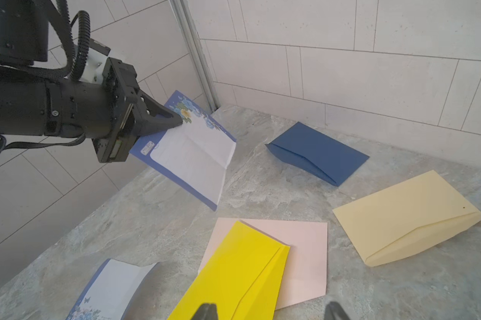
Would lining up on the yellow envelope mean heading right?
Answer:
no
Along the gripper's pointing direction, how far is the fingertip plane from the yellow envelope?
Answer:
23.2 cm
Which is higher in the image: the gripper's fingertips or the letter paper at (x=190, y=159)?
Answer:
the letter paper at (x=190, y=159)
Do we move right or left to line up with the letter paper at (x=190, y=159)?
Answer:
left
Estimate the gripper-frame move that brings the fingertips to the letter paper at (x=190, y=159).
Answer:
10.2 cm to the left; 5.1 cm down; 23.7 cm forward
